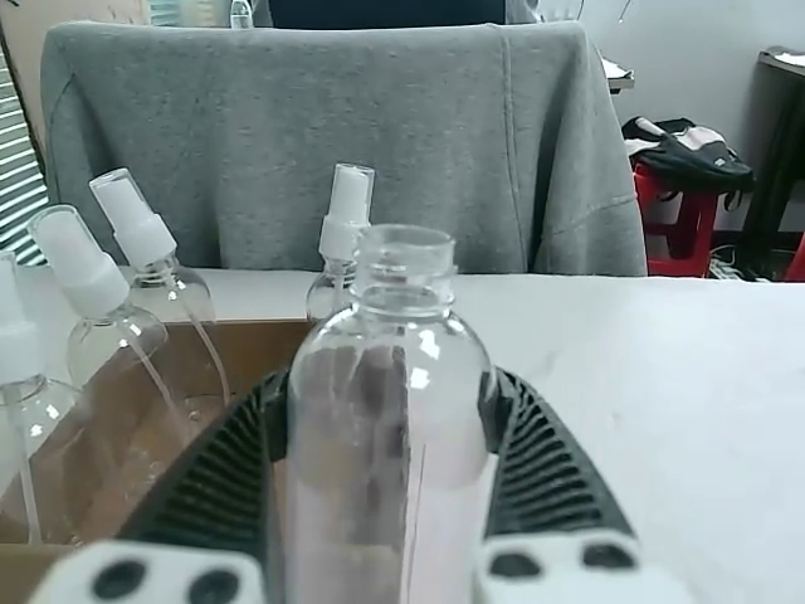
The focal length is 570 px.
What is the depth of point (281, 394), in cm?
13.1
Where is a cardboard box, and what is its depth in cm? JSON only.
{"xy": [255, 349], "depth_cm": 33.5}
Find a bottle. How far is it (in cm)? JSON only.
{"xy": [390, 380], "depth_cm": 12.0}
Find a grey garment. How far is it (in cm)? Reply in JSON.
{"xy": [484, 125], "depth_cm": 46.5}
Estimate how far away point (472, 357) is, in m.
0.130
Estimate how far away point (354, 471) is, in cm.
12.5
